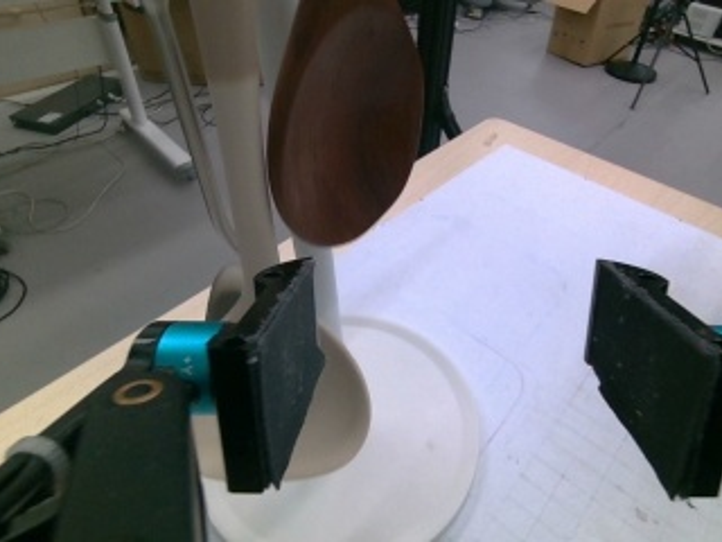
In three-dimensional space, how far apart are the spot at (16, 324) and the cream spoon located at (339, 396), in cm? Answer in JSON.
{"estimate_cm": 132.3}
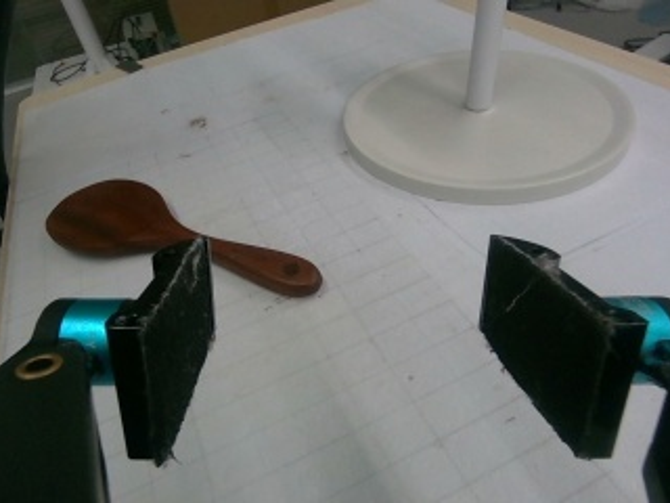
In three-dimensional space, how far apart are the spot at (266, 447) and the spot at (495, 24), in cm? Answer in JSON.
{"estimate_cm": 29.9}
